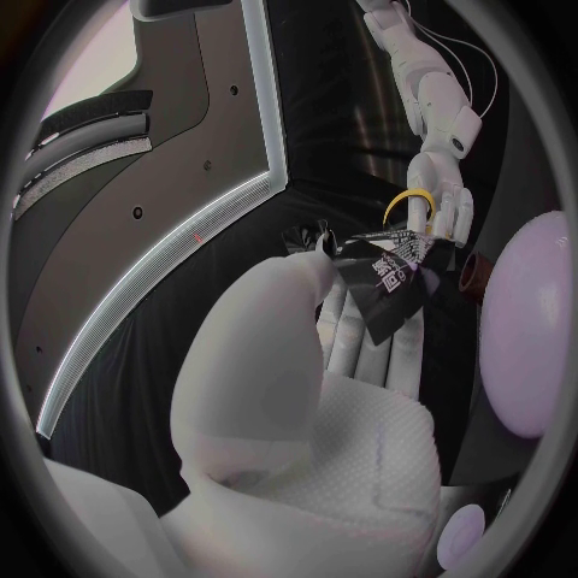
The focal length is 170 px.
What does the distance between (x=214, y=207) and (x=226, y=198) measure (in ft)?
0.417

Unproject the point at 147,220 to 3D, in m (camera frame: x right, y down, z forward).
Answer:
(-1.026, -0.390, 0.863)

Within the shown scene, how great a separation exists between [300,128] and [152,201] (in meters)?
1.310

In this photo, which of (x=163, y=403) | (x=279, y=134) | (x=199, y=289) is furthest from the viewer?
(x=279, y=134)

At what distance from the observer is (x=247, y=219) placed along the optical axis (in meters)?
1.375

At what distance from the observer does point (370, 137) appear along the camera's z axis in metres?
0.932

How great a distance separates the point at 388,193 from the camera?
107.6 centimetres

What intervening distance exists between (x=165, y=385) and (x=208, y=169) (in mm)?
1218

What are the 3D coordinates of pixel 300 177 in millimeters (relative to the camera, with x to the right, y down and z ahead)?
(96, -927, 1544)

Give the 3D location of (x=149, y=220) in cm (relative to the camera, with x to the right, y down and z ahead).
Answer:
(-101.5, -39.3, 87.7)

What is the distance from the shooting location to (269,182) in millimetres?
1493

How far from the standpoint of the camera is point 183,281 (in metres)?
1.016

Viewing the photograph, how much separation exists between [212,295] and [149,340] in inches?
18.68

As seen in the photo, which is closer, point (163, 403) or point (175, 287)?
point (163, 403)

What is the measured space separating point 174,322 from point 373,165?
163.9 centimetres

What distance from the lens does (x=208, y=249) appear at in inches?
46.82

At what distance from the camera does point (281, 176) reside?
1.550m

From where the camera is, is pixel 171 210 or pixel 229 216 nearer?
pixel 171 210

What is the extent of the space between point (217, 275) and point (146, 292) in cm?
65.7

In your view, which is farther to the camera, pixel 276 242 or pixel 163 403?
pixel 276 242

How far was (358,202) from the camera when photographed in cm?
127.2

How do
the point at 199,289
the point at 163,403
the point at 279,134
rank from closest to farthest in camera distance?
the point at 163,403 < the point at 199,289 < the point at 279,134

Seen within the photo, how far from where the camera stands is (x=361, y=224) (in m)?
1.118
